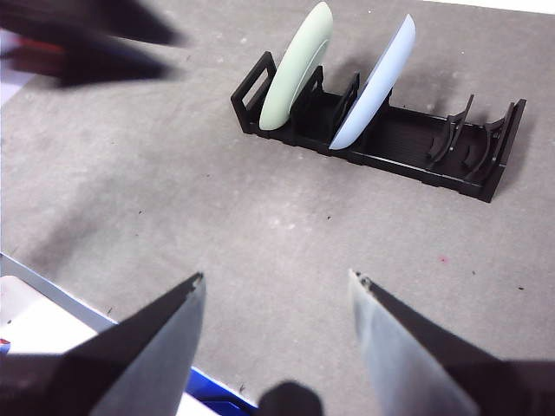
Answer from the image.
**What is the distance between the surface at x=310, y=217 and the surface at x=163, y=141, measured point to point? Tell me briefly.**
Close to 314 mm.

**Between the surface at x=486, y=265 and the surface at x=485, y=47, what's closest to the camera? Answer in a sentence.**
That would be the surface at x=486, y=265.

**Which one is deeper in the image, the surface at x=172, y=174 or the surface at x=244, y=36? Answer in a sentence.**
It's the surface at x=244, y=36.

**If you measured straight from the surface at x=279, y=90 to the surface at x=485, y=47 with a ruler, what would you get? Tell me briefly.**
406 mm or so.

